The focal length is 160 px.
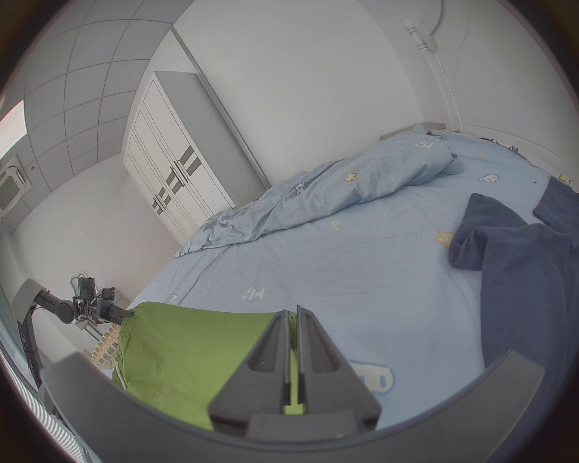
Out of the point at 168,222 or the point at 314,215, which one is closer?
the point at 314,215

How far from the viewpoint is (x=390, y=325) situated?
0.129 meters

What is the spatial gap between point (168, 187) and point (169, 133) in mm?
613

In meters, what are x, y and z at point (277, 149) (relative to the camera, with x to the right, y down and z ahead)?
(-0.101, -0.769, 1.355)

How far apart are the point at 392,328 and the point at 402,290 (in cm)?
4.8

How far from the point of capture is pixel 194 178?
1.218 m

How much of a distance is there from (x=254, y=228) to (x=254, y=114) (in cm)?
128.3

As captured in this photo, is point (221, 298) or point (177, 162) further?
point (177, 162)

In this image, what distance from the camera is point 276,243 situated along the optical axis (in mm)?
412

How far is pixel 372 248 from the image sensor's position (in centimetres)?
23.1

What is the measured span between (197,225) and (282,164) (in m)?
1.157

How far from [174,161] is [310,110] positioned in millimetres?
1279

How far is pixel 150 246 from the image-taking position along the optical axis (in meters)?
1.904

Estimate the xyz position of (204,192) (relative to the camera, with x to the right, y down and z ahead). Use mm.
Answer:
(-756, -354, 1278)

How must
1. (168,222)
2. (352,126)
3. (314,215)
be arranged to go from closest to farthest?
1. (314,215)
2. (352,126)
3. (168,222)

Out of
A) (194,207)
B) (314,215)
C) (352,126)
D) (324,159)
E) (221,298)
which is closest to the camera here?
(221,298)

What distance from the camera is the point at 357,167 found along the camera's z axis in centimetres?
38.4

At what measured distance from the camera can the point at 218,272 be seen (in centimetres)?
44.6

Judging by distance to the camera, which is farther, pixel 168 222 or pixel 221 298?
pixel 168 222

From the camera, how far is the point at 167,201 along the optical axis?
1.560 m

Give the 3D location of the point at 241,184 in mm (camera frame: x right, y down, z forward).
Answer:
(-432, -429, 1359)

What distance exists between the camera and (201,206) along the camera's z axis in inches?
55.49

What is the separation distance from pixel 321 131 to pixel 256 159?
70.2 cm
